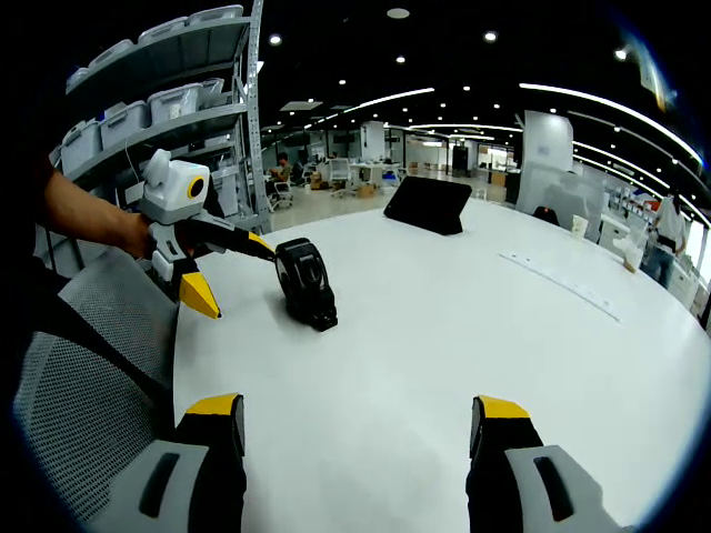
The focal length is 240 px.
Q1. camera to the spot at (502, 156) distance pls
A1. Its depth is about 4107 millimeters.

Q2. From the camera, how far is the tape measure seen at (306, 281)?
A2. The depth is 248 millimeters.

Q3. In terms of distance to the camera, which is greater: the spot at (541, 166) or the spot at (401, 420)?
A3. The spot at (541, 166), I'd say.

